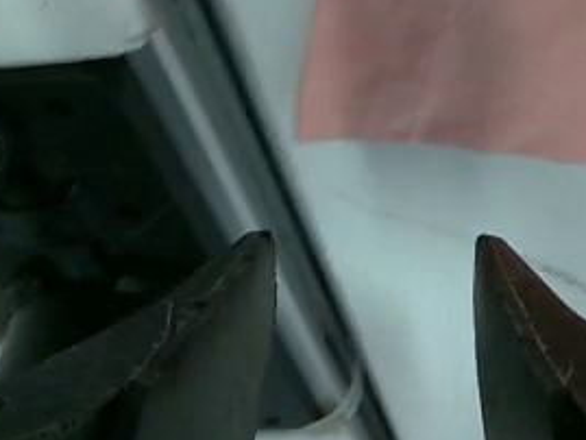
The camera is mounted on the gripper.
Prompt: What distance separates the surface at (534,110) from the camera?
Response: 18.8 centimetres.

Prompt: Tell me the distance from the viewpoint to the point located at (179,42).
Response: 18.5 centimetres.

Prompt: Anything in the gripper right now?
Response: nothing, fingers are open

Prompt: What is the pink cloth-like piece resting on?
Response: a white surface

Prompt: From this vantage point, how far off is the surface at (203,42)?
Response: 18.7 centimetres.

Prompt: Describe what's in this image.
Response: A blurry wrist-camera view of two dark gripper fingers over a white surface with a flat pink piece on it, beside a metallic strip and a dark area on the left.

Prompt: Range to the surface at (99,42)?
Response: 18.2 centimetres.

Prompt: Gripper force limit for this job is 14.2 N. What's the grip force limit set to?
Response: The grip force limit is 14.2 N.

